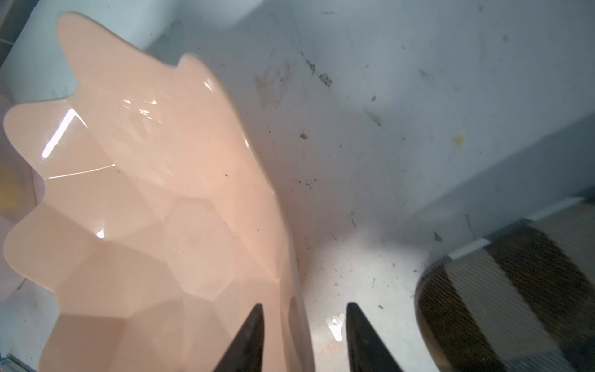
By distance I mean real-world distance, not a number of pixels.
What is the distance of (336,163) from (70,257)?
231 mm

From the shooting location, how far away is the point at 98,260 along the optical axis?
0.187 meters

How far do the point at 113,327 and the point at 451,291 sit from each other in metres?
0.250

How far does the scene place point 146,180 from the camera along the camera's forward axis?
0.174 metres

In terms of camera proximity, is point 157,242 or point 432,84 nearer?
point 432,84

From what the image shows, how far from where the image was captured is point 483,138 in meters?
0.099

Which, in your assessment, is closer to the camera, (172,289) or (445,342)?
(445,342)

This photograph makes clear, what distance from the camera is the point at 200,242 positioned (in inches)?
6.65

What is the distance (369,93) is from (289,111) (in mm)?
49

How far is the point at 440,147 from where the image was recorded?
0.106 metres

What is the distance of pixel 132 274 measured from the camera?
193 millimetres

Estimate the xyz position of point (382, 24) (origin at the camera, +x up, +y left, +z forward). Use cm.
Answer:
(8.3, -4.4, 11.1)

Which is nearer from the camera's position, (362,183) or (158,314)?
(362,183)

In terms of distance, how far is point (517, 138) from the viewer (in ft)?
0.309

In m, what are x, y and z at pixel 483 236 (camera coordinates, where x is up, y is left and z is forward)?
(-0.020, -0.091, 0.102)

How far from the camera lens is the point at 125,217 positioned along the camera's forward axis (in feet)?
0.620

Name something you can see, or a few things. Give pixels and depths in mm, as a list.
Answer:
- striped cylinder (502, 289): 75 mm

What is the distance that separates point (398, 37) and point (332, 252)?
0.385 feet
